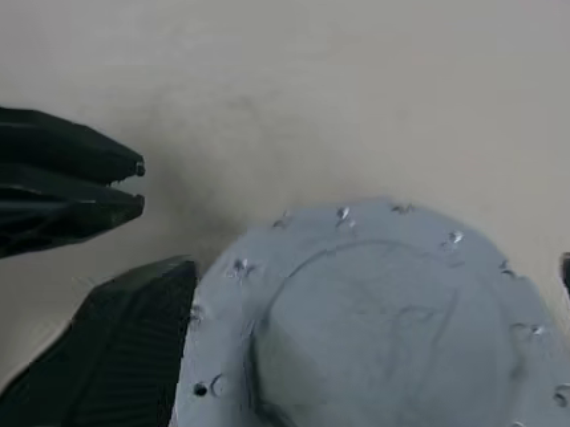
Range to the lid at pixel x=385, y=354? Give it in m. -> approximately 0.113m
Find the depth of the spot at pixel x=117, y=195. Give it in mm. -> approximately 130mm
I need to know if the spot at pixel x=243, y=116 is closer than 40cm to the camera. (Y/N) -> Y
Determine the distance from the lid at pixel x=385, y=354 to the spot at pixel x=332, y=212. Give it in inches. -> approximately 1.6in
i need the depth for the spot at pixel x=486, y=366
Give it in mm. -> approximately 112mm
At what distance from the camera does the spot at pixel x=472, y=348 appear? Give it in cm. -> approximately 11.4cm
